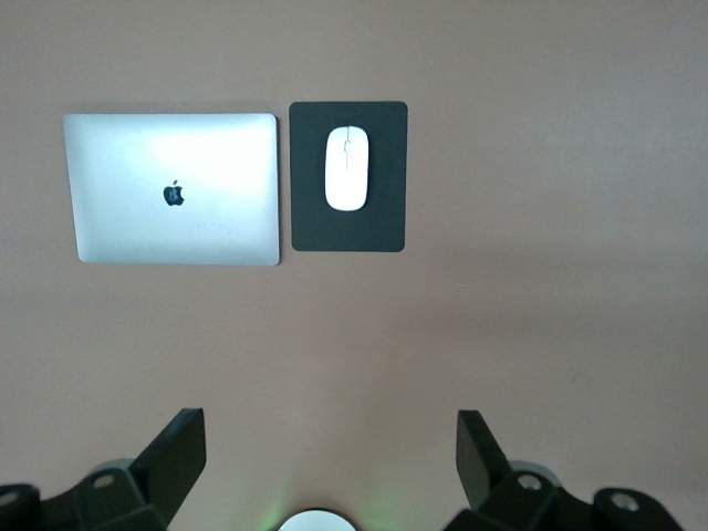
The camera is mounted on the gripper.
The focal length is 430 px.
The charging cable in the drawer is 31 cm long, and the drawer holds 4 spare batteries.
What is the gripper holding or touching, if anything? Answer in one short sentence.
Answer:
The gripper isn't holding or touching anything.
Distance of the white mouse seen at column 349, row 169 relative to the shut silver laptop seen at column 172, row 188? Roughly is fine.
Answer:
About 26 cm, straight-line.
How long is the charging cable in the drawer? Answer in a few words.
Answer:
31 cm
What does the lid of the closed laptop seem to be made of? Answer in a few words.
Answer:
Smooth silver metal
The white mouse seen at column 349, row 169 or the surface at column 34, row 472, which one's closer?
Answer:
The white mouse seen at column 349, row 169 is closest.
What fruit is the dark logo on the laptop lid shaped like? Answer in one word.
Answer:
Apple
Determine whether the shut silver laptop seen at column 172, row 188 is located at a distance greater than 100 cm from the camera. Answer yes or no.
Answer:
no
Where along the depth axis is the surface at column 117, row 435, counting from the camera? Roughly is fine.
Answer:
Roughly 69 cm from the viewpoint.
